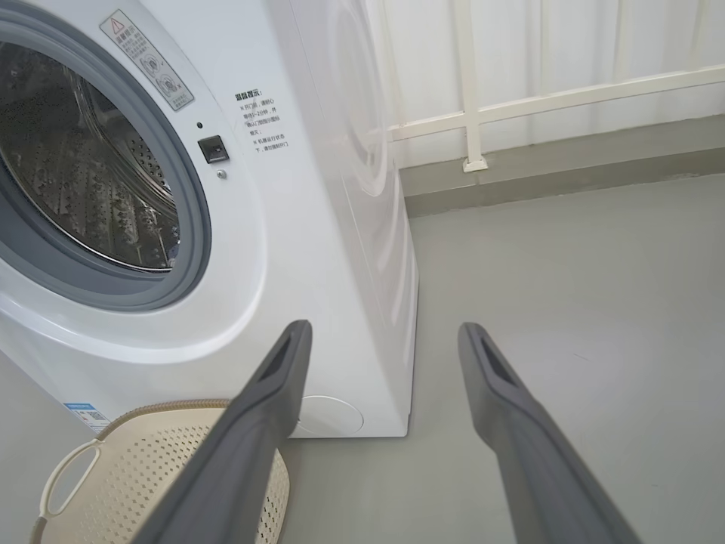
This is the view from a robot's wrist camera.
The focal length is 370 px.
Can you tell how far pixel (695, 103) is from the camera? Tell me briefly.
Answer: The camera is separated from pixel (695, 103) by 40.5 inches.
how far the pale railing at (574, 97) from pixel (516, 47)
Answer in a sentence.
Answer: The distance of the pale railing at (574, 97) from pixel (516, 47) is about 8.2 inches.
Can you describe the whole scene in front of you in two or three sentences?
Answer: A white front-loading washing machine stands on a smooth grey floor with its door opening uncovered, and a beige perforated basket sits in front of it. Behind it to the right, a cream railing runs along a low grey ledge against a white background. My two grey gripper fingers are spread apart in the foreground.
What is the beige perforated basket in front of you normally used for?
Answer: It is normally used for holding and carrying laundry.
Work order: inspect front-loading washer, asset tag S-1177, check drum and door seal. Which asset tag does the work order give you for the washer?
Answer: The work order gives the asset tag as S-1177.
Pixel (504, 435) and pixel (127, 422): how much farther off is the second one? Answer in a sentence.
Answer: The camera's distance to pixel (127, 422) is greater than its distance to pixel (504, 435) by 18.9 inches.
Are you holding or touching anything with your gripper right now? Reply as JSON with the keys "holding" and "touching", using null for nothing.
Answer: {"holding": null, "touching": null}
how about the pale railing at (574, 97), is it farther than 22 inches from the camera
Answer: Yes
